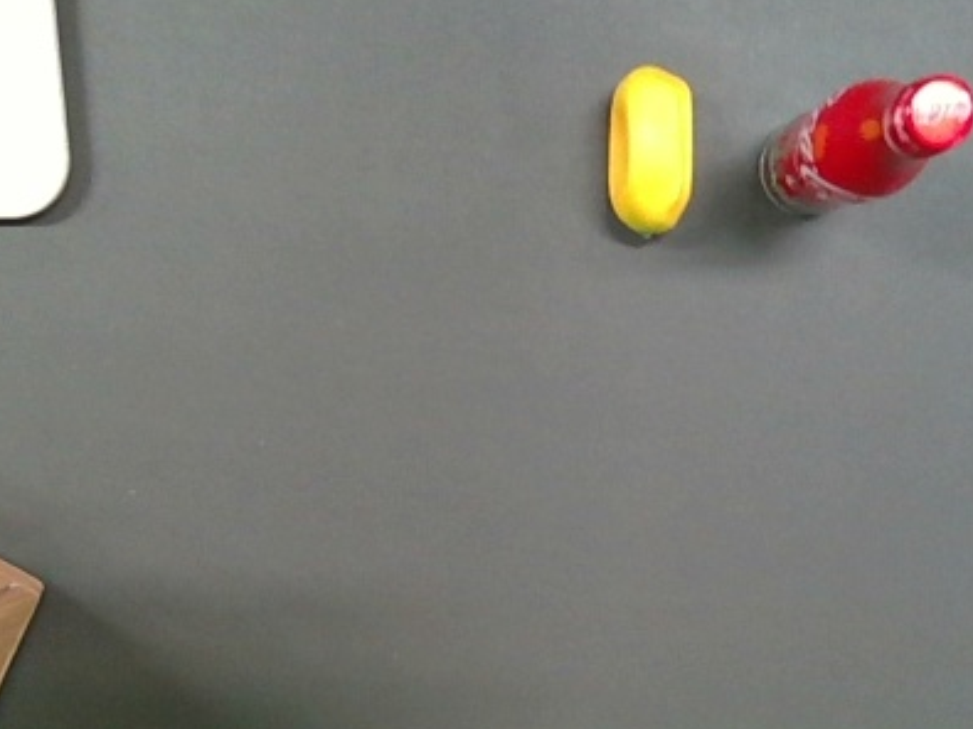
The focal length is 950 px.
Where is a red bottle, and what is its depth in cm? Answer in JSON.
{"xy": [870, 141], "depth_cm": 37.7}
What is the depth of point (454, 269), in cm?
53.8
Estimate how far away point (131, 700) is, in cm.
60.2
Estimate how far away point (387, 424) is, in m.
0.56
